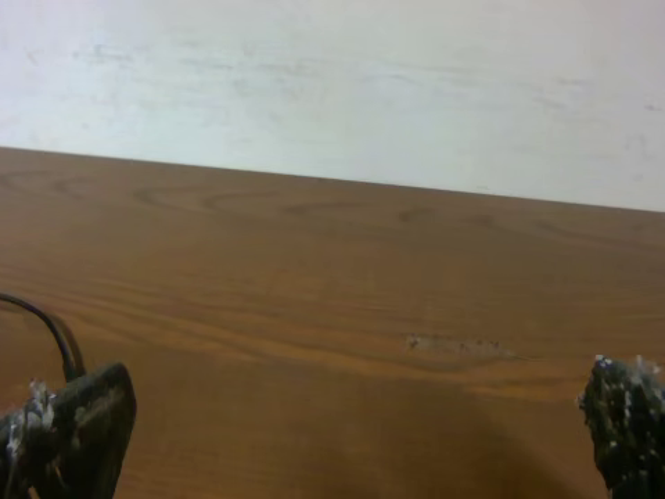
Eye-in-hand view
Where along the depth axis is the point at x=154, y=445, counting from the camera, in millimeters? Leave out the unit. 276
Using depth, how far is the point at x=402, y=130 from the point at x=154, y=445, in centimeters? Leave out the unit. 44.0
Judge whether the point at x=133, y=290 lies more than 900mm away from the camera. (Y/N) N
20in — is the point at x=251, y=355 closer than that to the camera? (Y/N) Y
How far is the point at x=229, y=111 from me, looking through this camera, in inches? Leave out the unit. 23.3
